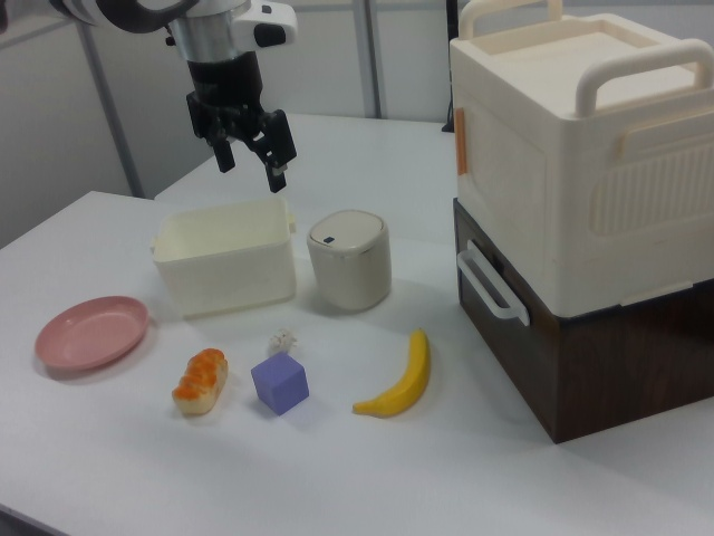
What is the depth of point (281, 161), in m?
0.767
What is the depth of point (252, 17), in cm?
69.1
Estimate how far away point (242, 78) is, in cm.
73.1
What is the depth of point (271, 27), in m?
0.699
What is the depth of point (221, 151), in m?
0.848
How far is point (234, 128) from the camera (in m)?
0.774
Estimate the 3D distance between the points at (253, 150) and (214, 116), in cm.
6.1
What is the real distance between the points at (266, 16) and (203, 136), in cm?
19.9
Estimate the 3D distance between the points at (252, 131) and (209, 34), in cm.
12.3
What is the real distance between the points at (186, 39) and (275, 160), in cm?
15.8
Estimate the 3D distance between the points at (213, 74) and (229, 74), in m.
0.016
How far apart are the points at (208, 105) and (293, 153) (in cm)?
10.8
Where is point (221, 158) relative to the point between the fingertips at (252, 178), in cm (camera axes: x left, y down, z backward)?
4.0, -2.6, -0.7
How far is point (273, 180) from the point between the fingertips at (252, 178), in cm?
5.2
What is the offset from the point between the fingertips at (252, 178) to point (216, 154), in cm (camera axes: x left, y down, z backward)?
4.5, -2.9, 0.0
